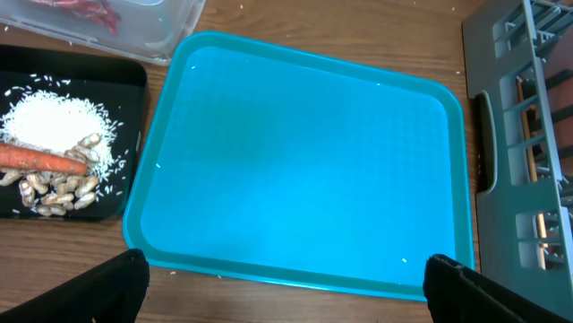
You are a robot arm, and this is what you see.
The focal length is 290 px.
Prompt: State the lateral offset of the nut scraps located at <58, 187> with respect to the gripper tips.
Response: Taken left-right from the claw, the nut scraps located at <58, 187> is located 246 millimeters left.

Prompt: Along the gripper's pointing direction, would the nut scraps located at <58, 187> lie beyond a 400 millimeters advance? Yes or no?
Response: No.

